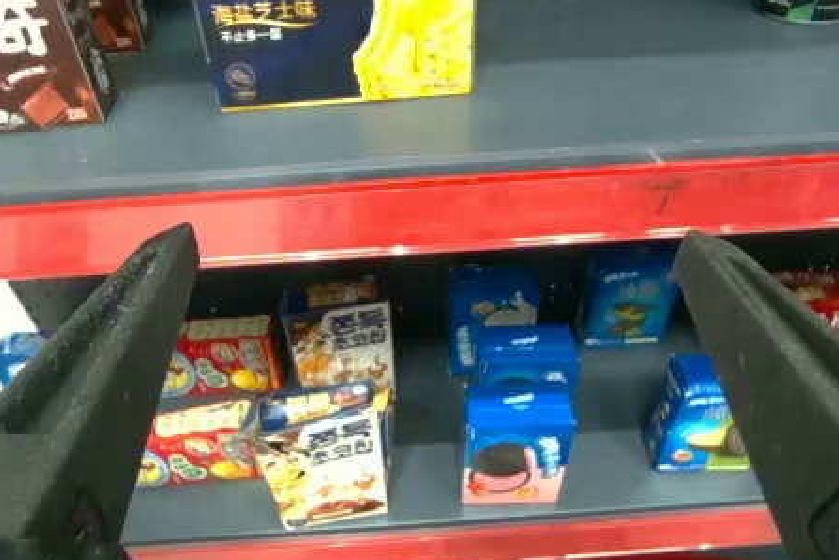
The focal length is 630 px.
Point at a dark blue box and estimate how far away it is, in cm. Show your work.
Position in the image: (334, 21)
Opposite edges: (198, 23), (476, 23)
Size in pixels = 476 − 198 = 278 px
Physical size ≈ 15.5 cm
Depth = focal length × physical size / size in pixels = 630 × 15.5 / 278 = 35.1 cm
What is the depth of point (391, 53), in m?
0.363
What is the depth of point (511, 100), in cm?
38.2
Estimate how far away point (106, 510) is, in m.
0.089
